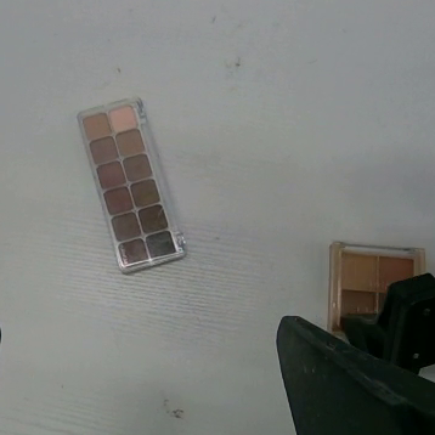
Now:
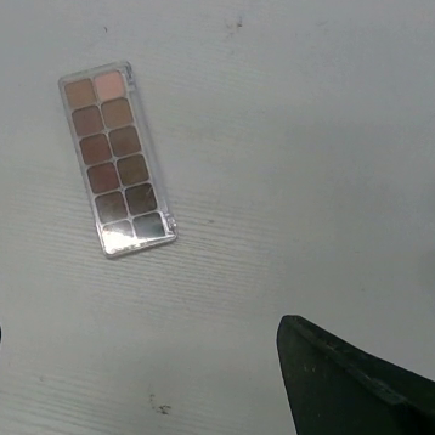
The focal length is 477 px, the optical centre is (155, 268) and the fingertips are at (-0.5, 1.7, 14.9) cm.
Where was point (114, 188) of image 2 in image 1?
[128, 209]
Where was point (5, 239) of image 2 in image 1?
[27, 257]
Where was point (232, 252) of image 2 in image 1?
[238, 266]
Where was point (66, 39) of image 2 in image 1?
[83, 78]
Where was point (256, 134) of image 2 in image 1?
[256, 160]
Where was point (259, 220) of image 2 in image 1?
[261, 237]
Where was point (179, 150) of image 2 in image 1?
[186, 174]
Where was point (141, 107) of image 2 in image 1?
[152, 137]
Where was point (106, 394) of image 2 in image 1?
[123, 399]
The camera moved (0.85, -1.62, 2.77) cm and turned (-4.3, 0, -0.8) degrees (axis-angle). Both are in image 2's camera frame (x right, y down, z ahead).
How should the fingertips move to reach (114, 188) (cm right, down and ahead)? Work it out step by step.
Same point in image 1: (128, 209)
Lens distortion: small
Without the rotation = (128, 209) rotated by (4.3, 0, 0.8) degrees = (129, 172)
Disparity in y = 172 - 188 = -16 px
Pixels from centre = 172 - 268 = -96 px
Depth = (focal length * move down - pixels from centre * move ahead) / disparity = (477 * (-1.62) - (-96) * 2.77) / (-16) = (-772.74 - (-265.92)) / (-16) = -506.82 / (-16) = 31.7 cm
Right of the camera = (x - centre x) * depth / focal length = (114 - 155) * 31.7 / 477 = -2.7 cm
Down from the camera = (y - centre y) * depth / focal length = (188 - 268) * 31.7 / 477 = -5.3 cm
Offset = (right, down, depth) - fingertips = (-2.7, -5.3, 31.7) - (-0.5, 1.7, 14.9) = (-2.2, -7.0, 16.8) cm
Would closing now pinch that exact spot? no
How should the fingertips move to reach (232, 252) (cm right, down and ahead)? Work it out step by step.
Same point in image 1: (238, 266)
Lens distortion: small
Without the rotation = (238, 266) rotated by (4.3, 0, 0.8) degrees = (239, 231)
Disparity in y = 231 - 252 = -21 px
Pixels from centre = 231 - 268 = -37 px
Depth = (focal length * move down - pixels from centre * move ahead) / disparity = (477 * (-1.62) - (-37) * 2.77) / (-21) = (-772.74 - (-102.49)) / (-21) = -670.25 / (-21) = 31.9 cm
Right of the camera = (x - centre x) * depth / focal length = (232 - 155) * 31.9 / 477 = 5.1 cm
Down from the camera = (y - centre y) * depth / focal length = (252 - 268) * 31.9 / 477 = -1.1 cm
Offset = (right, down, depth) - fingertips = (5.1, -1.1, 31.9) - (-0.5, 1.7, 14.9) = (5.6, -2.8, 17.0) cm
Would closing now pinch that exact spot? no
